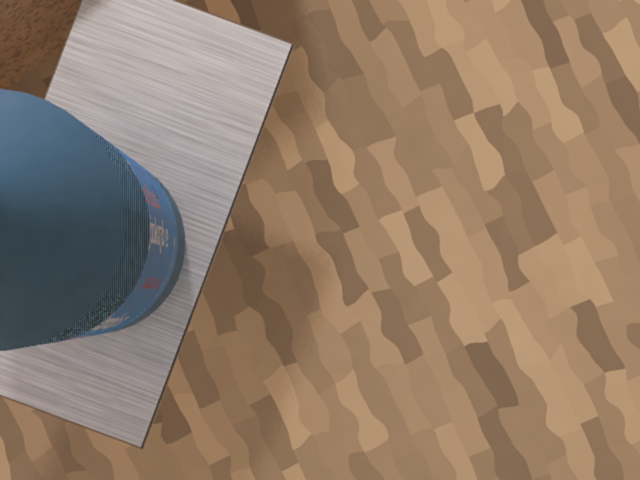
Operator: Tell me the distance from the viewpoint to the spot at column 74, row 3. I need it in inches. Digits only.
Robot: 32.8
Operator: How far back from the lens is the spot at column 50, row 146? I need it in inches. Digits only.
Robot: 19.0
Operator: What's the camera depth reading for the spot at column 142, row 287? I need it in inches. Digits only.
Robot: 23.9
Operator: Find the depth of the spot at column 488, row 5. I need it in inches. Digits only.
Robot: 35.6
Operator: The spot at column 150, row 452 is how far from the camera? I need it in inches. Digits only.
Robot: 35.2
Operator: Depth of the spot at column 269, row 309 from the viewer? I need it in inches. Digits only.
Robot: 35.3
